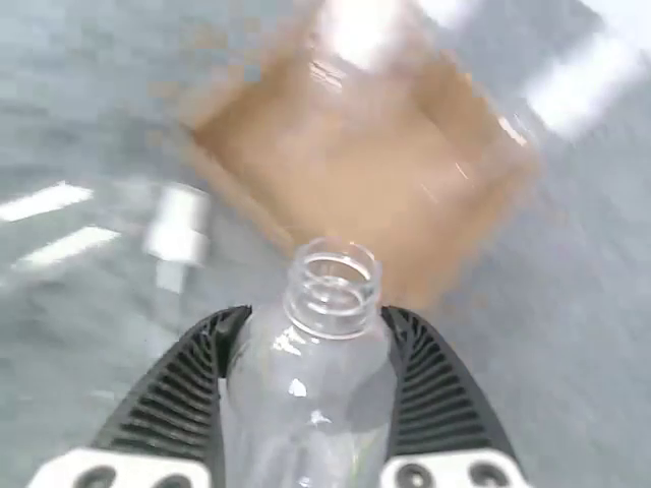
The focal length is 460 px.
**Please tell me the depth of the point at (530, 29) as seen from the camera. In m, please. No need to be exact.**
0.39

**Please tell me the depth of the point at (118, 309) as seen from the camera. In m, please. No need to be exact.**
0.25

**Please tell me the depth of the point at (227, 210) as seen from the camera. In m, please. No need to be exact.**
0.28

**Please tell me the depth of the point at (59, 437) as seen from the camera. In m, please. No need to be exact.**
0.24

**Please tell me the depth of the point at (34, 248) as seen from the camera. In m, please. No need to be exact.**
0.25

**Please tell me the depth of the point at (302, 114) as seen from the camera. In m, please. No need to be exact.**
0.32

